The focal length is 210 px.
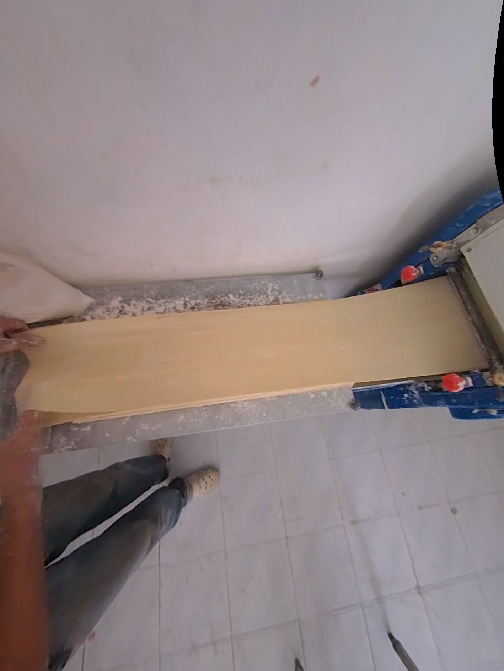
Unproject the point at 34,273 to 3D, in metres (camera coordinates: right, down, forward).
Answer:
(-0.437, -0.124, 0.426)

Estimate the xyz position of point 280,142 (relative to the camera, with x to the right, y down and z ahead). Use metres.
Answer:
(0.043, -0.292, 0.321)

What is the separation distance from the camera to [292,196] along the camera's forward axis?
408 mm

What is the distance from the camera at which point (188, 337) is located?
0.516 metres

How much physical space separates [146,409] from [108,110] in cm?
46.7

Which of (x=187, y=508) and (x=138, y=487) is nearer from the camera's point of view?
(x=138, y=487)

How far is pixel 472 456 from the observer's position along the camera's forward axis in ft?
3.932

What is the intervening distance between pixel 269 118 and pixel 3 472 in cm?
63.8

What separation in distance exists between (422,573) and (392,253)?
4.959ft

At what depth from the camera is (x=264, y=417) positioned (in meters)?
0.485

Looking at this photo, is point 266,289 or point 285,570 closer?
point 266,289

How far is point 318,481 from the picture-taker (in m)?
1.132

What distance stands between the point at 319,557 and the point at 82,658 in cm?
109.3

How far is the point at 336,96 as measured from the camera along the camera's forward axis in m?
0.285

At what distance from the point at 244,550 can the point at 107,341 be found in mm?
1243

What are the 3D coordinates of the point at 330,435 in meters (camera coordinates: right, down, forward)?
(0.431, 0.551, 1.171)

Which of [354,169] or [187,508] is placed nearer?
[354,169]

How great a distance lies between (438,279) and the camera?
0.506 metres

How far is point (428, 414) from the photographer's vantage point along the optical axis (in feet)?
4.177

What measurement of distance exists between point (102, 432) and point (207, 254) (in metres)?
0.460

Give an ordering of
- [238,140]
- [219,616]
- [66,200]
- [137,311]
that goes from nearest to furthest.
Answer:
1. [238,140]
2. [66,200]
3. [137,311]
4. [219,616]

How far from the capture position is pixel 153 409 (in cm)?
45.9

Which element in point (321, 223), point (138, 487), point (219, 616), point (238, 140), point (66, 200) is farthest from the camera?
point (219, 616)
